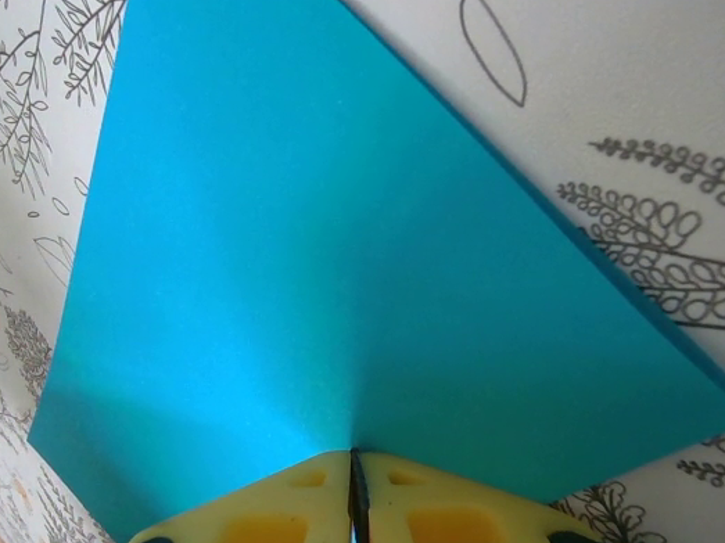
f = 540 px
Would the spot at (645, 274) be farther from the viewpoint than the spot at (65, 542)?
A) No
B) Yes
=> A
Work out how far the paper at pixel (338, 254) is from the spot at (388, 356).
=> 17 millimeters
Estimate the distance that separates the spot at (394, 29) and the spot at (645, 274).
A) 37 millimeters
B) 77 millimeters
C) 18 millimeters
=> A
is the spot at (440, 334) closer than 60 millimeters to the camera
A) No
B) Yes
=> A
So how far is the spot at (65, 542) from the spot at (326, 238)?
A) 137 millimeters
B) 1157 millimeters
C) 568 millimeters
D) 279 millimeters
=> D
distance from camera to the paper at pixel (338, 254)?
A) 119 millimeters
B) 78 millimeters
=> B
